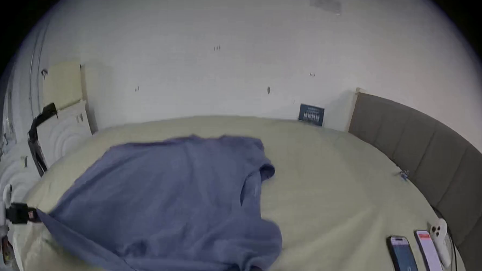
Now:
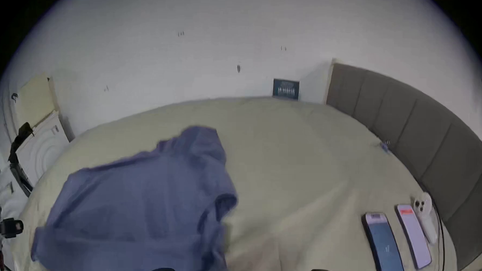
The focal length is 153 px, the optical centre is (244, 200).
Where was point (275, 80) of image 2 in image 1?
[302, 105]
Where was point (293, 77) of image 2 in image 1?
[319, 103]
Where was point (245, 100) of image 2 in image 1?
[273, 121]
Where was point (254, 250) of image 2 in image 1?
[291, 264]
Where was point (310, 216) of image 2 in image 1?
[342, 235]
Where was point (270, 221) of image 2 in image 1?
[306, 237]
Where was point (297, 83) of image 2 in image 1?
[322, 110]
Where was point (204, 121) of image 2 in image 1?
[236, 136]
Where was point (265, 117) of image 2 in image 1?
[294, 139]
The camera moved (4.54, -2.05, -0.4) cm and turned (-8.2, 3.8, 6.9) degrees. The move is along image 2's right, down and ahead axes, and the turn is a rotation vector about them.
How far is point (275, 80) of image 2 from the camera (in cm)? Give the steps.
Same point in image 1: (302, 105)
Lens distortion: too large to triangulate
Depth ≈ 77.1 cm
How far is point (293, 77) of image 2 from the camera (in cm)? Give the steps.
Same point in image 1: (319, 103)
Lens distortion: too large to triangulate
Depth ≈ 75.0 cm
